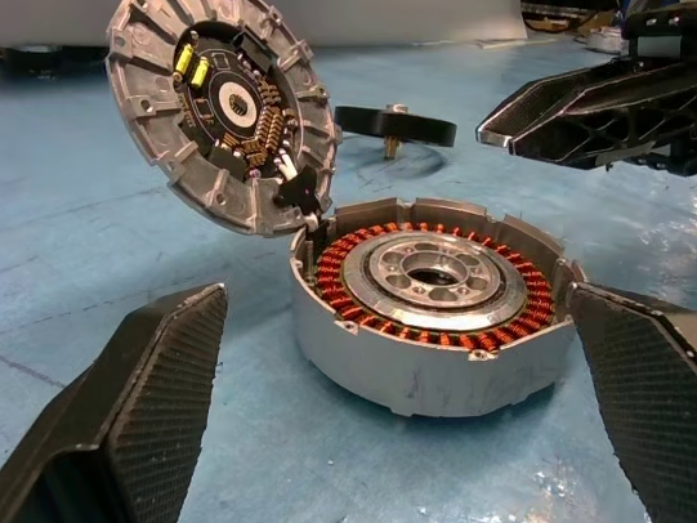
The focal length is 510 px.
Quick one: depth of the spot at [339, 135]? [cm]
I'd estimate 20.2 cm.
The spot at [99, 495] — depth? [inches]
Roughly 2.4 in from the viewpoint.
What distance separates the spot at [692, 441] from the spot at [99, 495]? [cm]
~7.7 cm
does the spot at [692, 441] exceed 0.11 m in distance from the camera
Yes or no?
No
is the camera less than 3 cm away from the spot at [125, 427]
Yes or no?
No
